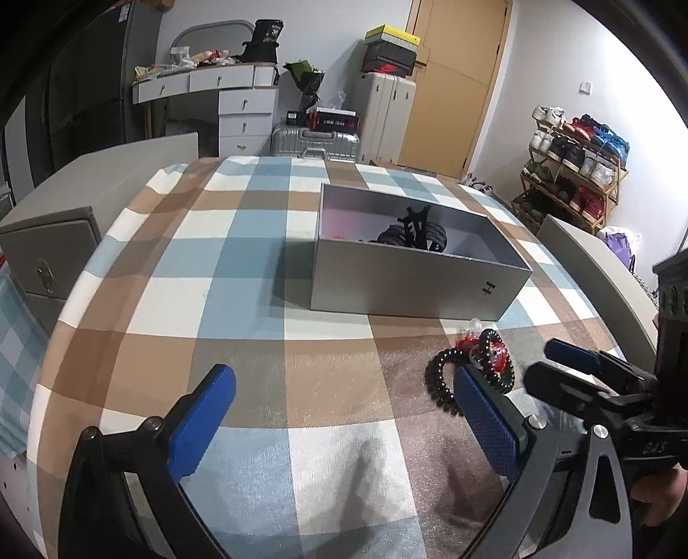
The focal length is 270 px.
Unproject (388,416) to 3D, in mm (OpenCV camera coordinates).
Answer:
(26, 74, 147)

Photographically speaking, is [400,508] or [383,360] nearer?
[400,508]

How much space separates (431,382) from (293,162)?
441 mm

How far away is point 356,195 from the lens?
23.1 centimetres

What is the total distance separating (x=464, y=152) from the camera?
2003 mm

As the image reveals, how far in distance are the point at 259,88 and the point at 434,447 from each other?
1690 millimetres

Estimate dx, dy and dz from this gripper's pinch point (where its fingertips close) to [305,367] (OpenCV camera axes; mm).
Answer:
(-24, 12, 32)

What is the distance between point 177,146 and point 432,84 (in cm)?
208.4

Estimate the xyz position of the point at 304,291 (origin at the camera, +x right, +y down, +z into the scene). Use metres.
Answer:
(-0.032, -0.002, 0.212)

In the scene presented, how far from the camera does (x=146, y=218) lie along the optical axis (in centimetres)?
25.4

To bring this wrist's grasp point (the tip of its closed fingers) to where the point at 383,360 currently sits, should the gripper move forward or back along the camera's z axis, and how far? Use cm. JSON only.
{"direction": "forward", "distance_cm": 4.6}

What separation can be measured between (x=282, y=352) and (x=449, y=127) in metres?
2.414

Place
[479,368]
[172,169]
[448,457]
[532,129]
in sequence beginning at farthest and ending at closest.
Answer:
1. [532,129]
2. [172,169]
3. [479,368]
4. [448,457]

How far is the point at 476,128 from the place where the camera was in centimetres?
182.1

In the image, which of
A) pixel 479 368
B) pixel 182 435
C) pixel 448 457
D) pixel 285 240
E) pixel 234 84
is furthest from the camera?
pixel 234 84

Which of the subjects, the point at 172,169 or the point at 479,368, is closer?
the point at 479,368

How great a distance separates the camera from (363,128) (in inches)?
53.36

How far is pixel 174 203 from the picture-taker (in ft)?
0.938

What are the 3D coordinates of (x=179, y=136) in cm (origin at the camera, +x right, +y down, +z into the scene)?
(-35.2, -33.5, 40.7)

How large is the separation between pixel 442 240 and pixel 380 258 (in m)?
0.093

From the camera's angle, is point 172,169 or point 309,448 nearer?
point 309,448

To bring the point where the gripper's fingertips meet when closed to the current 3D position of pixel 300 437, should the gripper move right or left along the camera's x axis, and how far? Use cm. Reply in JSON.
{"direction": "left", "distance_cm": 2.4}

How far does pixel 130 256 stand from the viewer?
20.3 cm

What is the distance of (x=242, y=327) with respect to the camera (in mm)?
175

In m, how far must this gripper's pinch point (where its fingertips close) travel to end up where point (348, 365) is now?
0.041

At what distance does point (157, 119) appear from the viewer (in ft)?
4.043

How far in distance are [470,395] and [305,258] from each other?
0.621 ft
